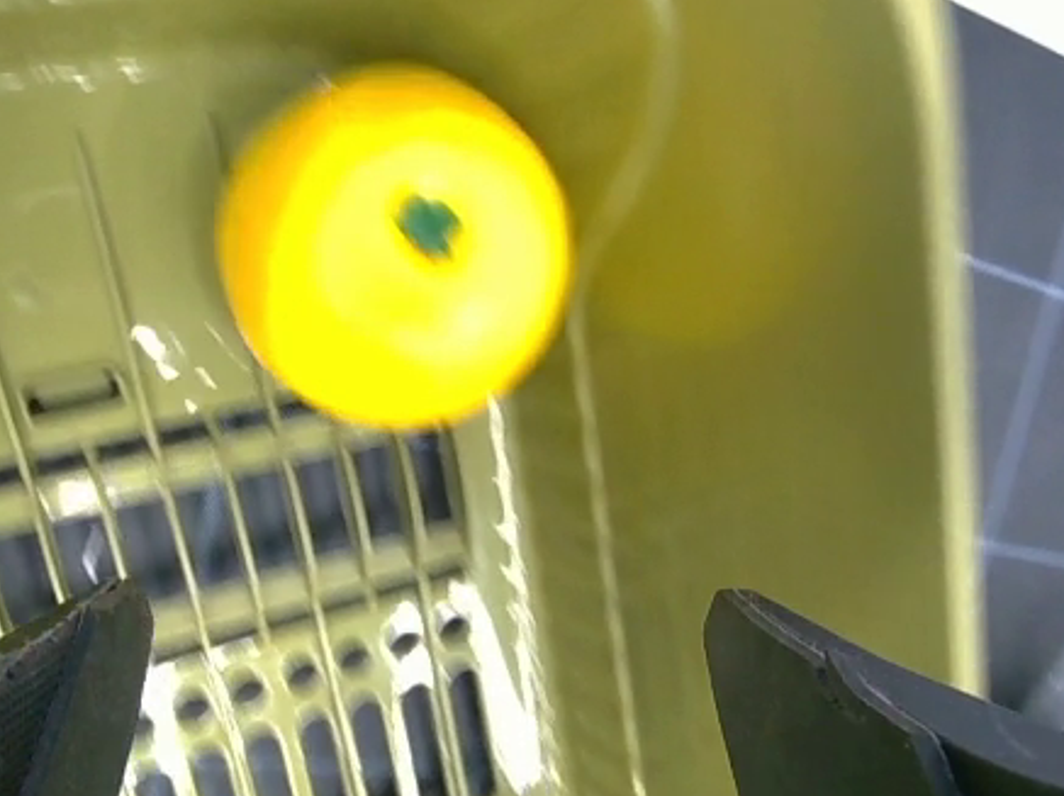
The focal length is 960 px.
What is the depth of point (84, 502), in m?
0.244
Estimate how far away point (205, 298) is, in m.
0.244
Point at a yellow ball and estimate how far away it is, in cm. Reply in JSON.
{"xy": [390, 225], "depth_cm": 18.8}
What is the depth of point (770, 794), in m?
0.123
